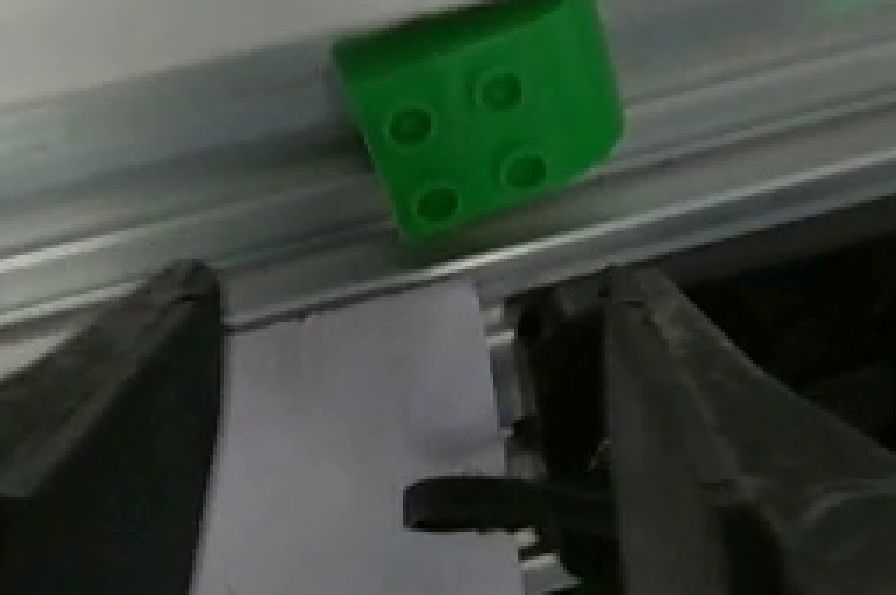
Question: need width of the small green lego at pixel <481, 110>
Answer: Roughly 4.4 centimetres

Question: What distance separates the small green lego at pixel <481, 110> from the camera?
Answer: Roughly 23.2 centimetres

